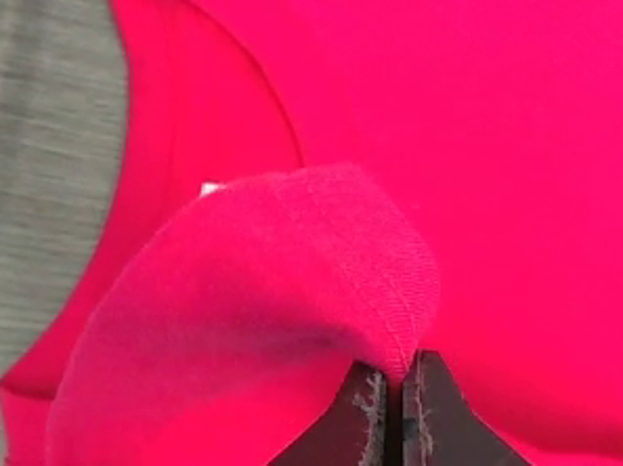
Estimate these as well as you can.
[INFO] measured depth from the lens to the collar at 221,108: 297 mm.
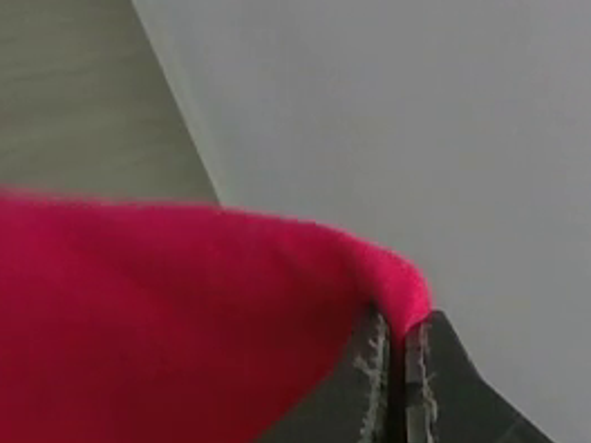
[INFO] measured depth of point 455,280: 742 mm.
